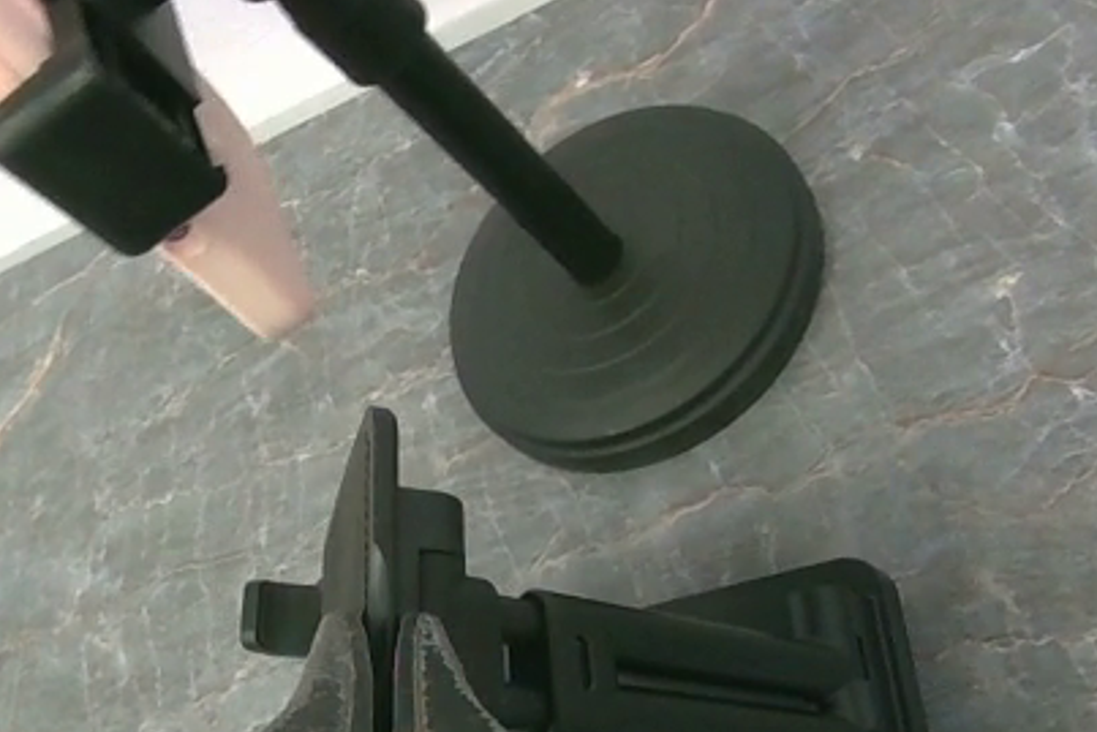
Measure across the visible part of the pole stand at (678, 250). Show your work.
Physical size ≈ 10.8 cm
Edges: (498, 431), (780, 148)
Size in pixels = sqrt((780 - 498)^2 + (431 - 148)^2) = 400 px
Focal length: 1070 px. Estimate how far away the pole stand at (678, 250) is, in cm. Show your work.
Distance = focal length * physical size / size in pixels = 1070 * 10.8 / 400 = 28.9 cm
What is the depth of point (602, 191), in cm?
30.8
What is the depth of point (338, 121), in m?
0.430
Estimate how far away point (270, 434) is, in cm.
38.8
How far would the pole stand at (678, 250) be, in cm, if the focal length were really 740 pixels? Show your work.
Distance = focal length * physical size / size in pixels = 740 * 10.8 / 400 = 20.0 cm
